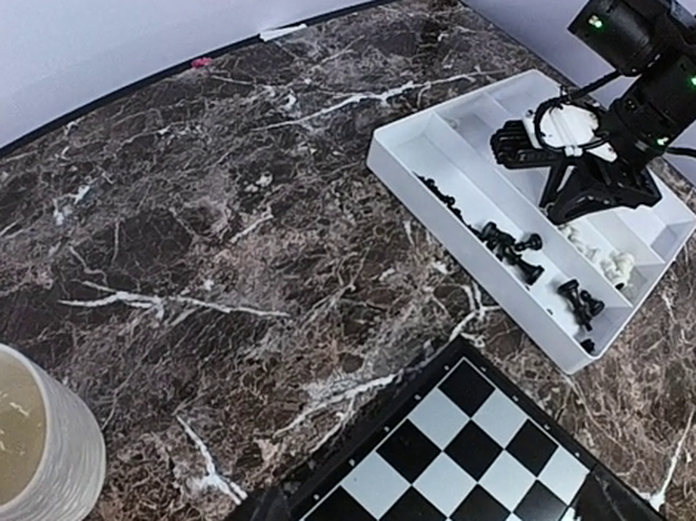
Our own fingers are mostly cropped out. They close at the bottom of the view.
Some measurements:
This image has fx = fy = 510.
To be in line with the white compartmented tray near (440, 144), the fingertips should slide 12 millimeters right.
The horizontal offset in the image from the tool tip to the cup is 241 millimeters left.
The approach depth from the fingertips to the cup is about 97 millimeters.
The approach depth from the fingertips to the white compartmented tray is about 411 millimeters.
